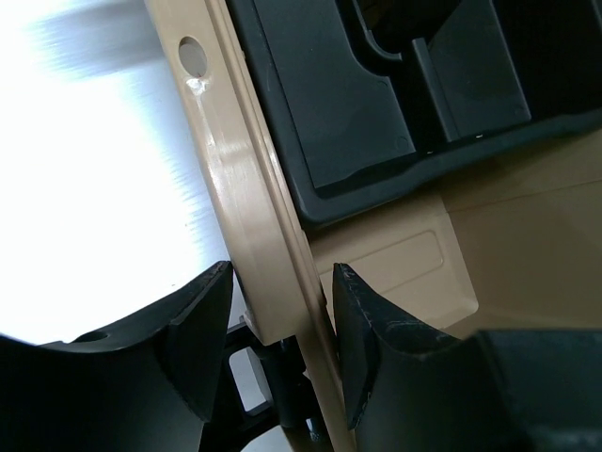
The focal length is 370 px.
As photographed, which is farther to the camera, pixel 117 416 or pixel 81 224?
pixel 81 224

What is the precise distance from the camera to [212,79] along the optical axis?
0.129m

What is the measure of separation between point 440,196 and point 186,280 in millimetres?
210

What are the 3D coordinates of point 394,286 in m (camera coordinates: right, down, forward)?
(0.078, 0.045, 0.287)

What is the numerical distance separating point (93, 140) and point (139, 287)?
0.113 meters

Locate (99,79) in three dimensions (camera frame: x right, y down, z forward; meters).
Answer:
(-0.145, -0.111, 0.272)

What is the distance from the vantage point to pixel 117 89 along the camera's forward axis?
274mm

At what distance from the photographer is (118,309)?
0.875 ft

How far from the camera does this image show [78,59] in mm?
269

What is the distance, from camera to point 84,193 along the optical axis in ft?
0.871

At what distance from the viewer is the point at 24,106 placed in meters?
0.258

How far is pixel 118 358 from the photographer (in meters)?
0.057

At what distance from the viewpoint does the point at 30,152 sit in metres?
0.258

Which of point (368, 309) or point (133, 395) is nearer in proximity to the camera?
point (133, 395)

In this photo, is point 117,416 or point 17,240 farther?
point 17,240

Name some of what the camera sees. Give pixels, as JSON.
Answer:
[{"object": "tray", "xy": [376, 94]}]

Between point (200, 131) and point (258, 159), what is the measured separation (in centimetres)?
2.2

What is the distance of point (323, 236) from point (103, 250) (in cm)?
16.0
